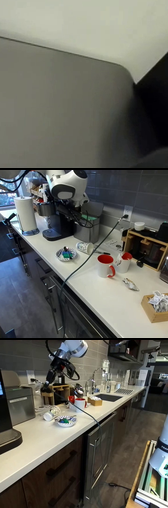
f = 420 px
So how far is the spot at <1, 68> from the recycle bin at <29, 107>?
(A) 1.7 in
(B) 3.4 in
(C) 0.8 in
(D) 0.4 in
A
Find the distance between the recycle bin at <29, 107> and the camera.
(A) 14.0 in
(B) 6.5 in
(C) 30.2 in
A
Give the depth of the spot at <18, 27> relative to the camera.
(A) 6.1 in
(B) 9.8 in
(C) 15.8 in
C
